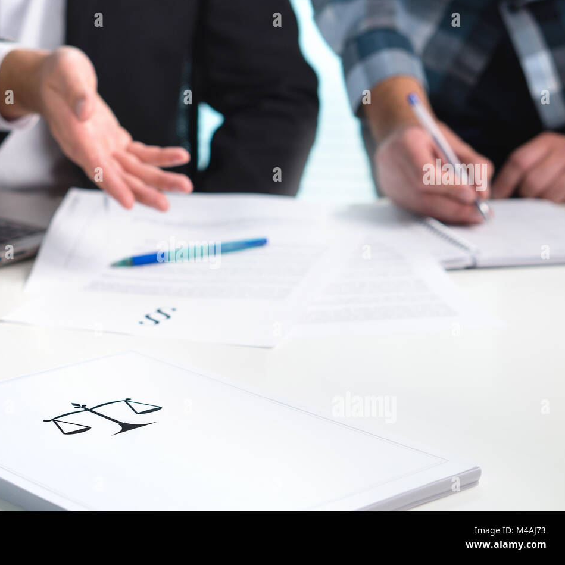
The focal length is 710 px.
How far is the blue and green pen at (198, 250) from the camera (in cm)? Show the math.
Edge pixels: (111, 265), (267, 240)
Physical span parallel to the image plane ~ 15.2 cm
Span in pixels = sqrt((267 - 111)**2 + (265 - 240)**2) = 158 px
Distance from the camera = focal length * physical span / span in pixels = 710 * 15.2 / 158 = 68.3 cm
